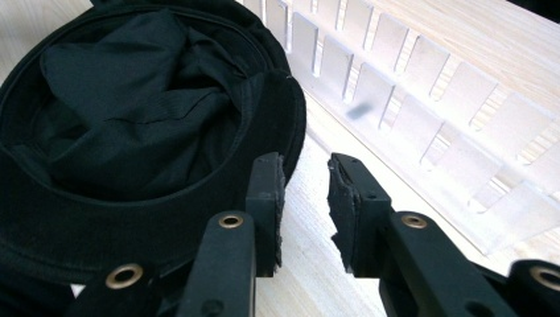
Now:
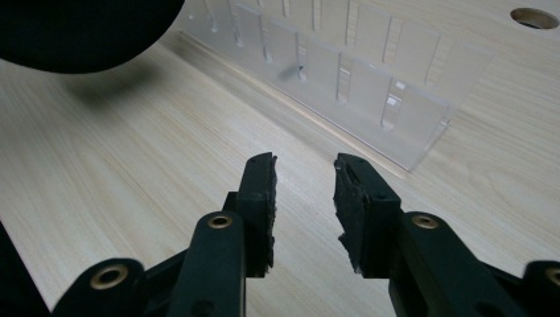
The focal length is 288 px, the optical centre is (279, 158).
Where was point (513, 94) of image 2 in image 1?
out of view
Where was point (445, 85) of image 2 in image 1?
[543, 167]
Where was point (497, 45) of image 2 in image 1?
out of view
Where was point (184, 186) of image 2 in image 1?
hidden
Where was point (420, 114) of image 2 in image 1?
[529, 211]
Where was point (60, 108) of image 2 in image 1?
hidden
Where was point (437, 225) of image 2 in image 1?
on the gripper
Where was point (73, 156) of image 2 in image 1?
hidden
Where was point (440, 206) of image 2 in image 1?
hidden
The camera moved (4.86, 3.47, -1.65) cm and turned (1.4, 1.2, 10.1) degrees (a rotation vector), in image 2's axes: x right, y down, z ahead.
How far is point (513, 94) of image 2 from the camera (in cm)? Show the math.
In image 1: out of view, so can't triangulate
Depth by eye ≈ 25.8 cm
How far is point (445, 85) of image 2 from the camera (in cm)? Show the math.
In image 1: (543, 167)
Lens distortion: small
With the camera's turn undone = (543, 167) rotated by (-1.4, -1.2, -10.1) degrees = (530, 129)
Shift in x = 530 - 445 = 85 px
Pixels from centre = 530 - 279 = 251 px
Depth = (focal length × move right - pixels from centre × move ahead) / shift = (288 × 4.86 - 251 × (-1.65)) / 85 = (1399.68 - (-414.15)) / 85 = 1813.83 / 85 = 21.3 cm
